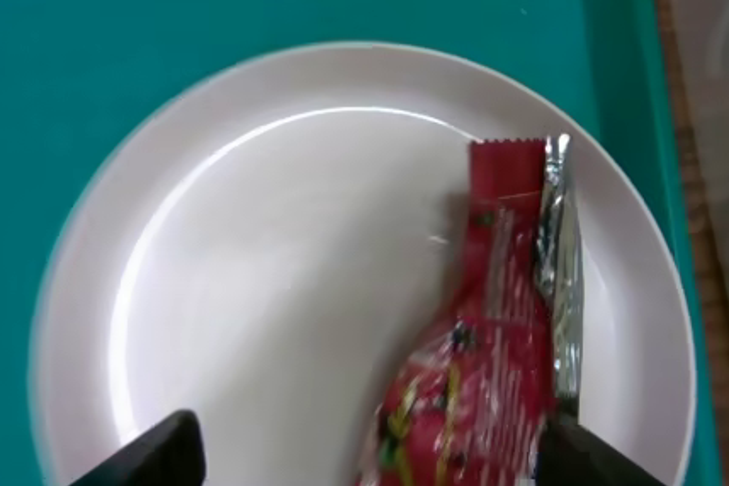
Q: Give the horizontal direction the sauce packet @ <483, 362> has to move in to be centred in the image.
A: left
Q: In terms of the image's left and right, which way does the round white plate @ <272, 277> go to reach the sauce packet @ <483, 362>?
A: right
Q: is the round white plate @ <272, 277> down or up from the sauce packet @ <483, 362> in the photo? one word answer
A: up
